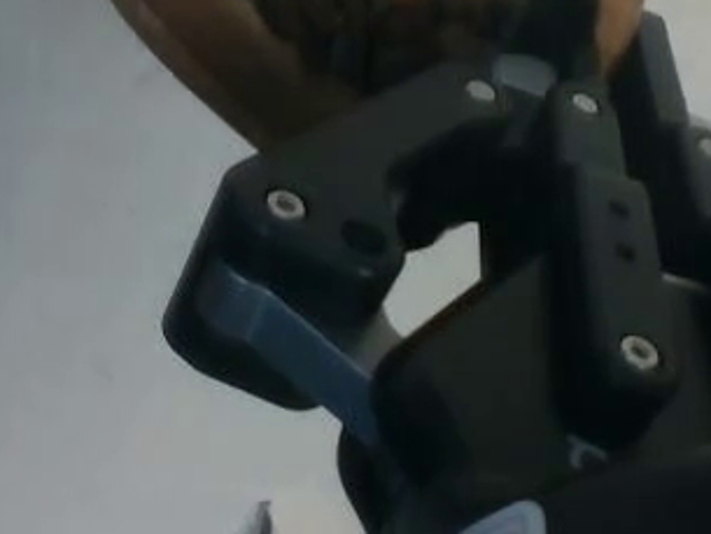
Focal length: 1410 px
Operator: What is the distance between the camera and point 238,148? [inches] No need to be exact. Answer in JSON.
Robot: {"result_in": 18}
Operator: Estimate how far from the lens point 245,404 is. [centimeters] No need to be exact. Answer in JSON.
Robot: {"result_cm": 54}
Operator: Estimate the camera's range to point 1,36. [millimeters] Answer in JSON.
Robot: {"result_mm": 414}
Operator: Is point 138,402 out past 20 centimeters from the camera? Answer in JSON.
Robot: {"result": true}
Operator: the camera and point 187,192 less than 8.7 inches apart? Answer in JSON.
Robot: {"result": false}
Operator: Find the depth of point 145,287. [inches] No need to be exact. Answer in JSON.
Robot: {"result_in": 19}
